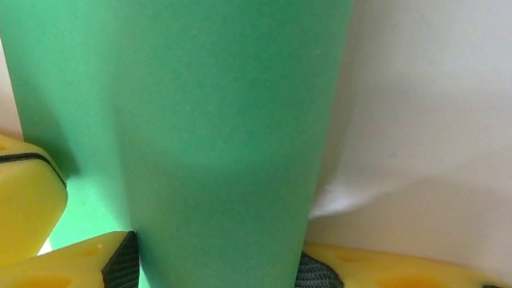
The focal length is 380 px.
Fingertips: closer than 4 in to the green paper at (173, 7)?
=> yes
